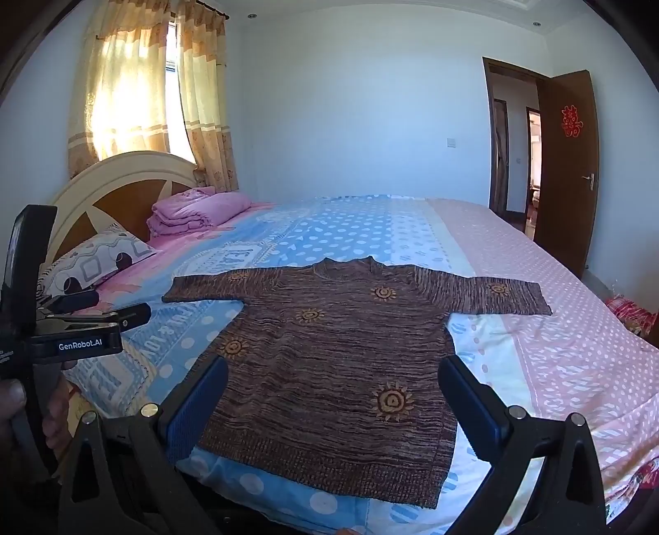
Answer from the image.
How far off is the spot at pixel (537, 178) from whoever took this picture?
3.21 m
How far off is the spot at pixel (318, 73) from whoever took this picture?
1.84 m
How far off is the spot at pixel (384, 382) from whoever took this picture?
0.31 m
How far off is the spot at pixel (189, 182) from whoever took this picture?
1.44 m
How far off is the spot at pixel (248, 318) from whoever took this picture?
0.46 m
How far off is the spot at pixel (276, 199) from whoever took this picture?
2.51 m
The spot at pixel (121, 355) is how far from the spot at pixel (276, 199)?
2.39 m
